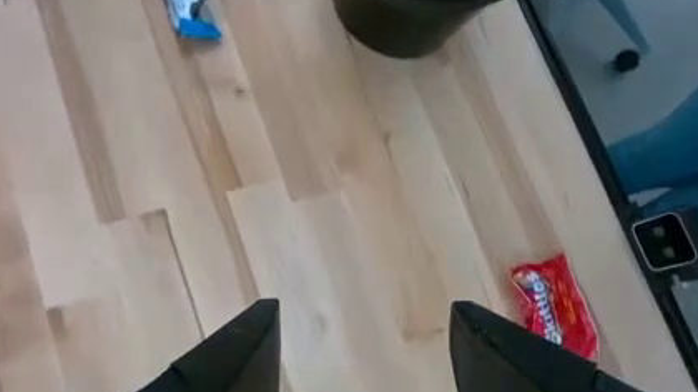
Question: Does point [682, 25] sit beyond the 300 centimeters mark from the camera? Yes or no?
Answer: No

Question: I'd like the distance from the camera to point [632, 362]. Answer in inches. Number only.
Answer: 17.1

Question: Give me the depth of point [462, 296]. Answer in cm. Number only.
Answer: 40.8

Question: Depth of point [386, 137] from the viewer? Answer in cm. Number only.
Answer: 43.1

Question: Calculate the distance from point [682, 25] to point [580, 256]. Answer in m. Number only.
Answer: 1.796

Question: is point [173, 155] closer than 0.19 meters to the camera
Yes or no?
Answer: No

